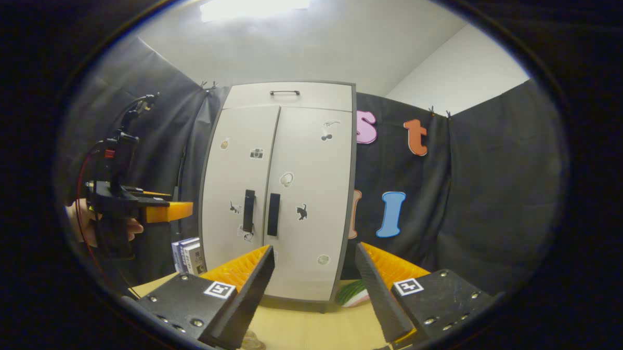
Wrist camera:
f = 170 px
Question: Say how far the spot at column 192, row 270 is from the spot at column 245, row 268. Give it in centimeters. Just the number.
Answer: 73.0

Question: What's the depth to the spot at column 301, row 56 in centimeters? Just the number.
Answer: 178.3

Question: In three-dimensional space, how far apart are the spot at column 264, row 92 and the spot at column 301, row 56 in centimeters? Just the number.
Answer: 191.3

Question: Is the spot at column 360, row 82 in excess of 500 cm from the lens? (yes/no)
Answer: no

